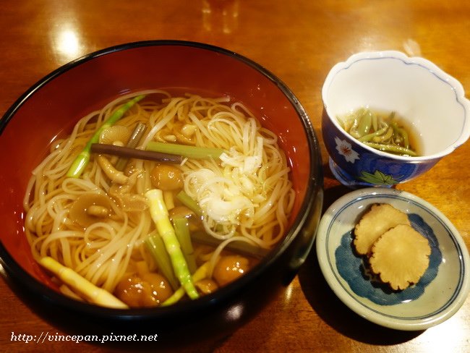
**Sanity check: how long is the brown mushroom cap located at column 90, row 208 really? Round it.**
I'd put the brown mushroom cap located at column 90, row 208 at 1 inch.

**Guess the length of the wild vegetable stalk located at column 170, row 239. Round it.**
Roughly 3 inches at its longest.

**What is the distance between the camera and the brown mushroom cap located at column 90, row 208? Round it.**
About 13 inches from the camera.

